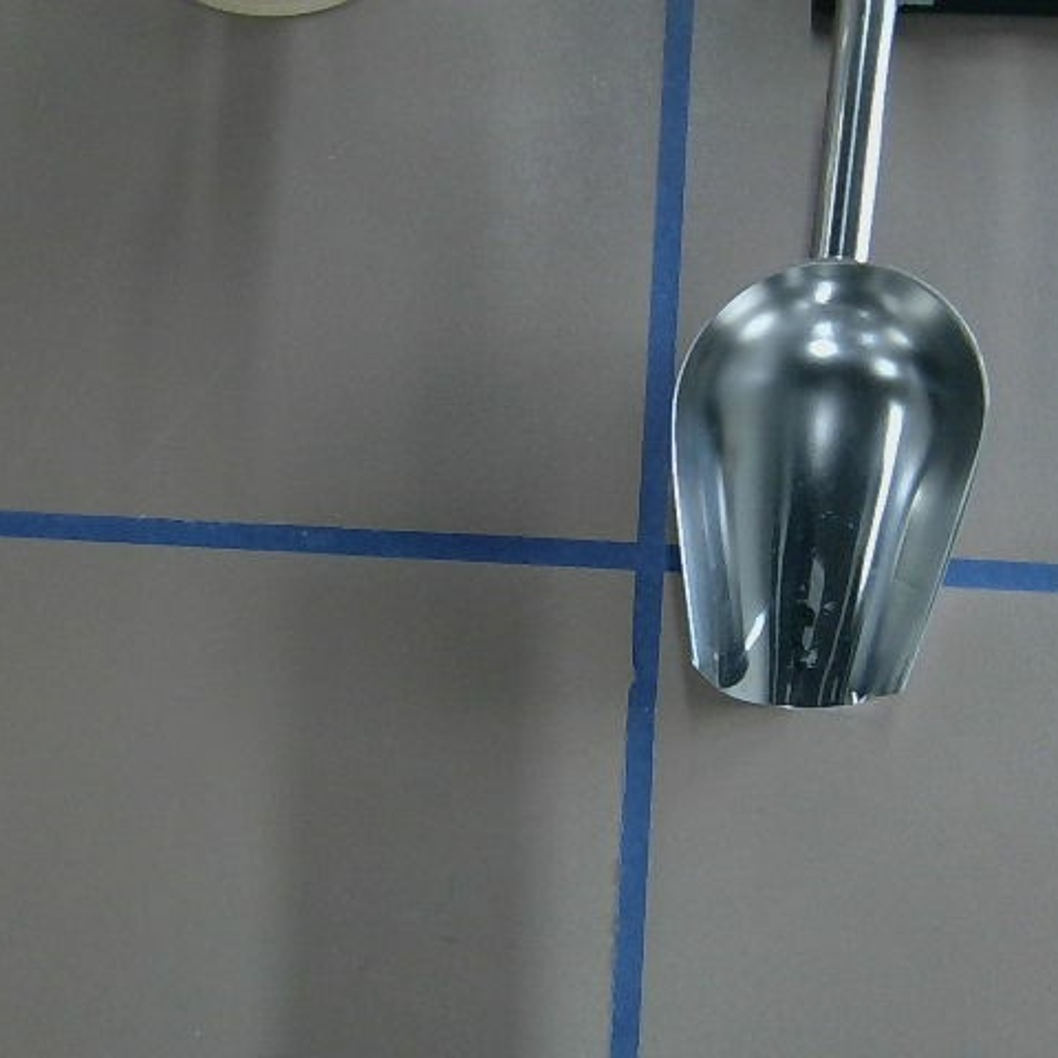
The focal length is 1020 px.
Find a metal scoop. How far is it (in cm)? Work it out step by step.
Position in the image: (834, 391)
Edges: (706, 326), (984, 386)
Size in the image = √((984 − 706)² + (386 − 326)²) = 284 px
Physical size ≈ 8.8 cm
Distance = focal length × physical size ÷ size in the image = 1020 × 8.8 ÷ 284 = 31.6 cm
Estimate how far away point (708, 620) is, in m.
0.340
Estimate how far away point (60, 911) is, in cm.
37.4
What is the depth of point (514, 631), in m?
0.367
